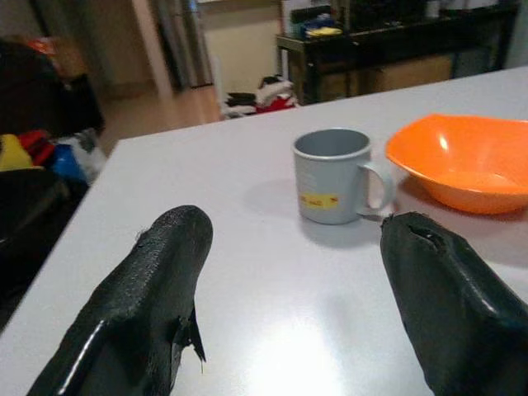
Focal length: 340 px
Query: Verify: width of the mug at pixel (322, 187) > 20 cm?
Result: No.
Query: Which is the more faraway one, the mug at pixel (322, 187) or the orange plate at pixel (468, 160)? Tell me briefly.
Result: It's the orange plate.
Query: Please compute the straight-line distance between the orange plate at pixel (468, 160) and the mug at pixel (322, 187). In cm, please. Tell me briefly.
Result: Best guess: 20.8 cm.
